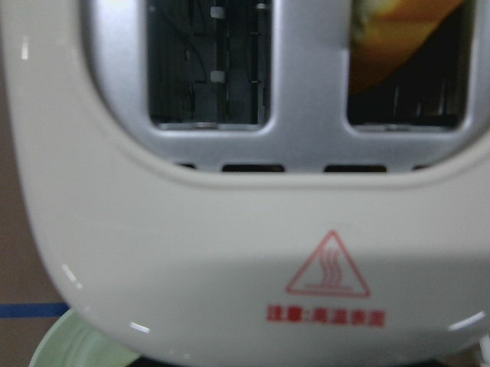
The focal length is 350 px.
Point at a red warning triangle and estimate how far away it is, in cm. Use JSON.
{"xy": [329, 273], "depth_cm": 7.6}
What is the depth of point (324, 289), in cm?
7.6
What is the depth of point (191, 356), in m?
0.079
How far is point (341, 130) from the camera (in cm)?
7.6
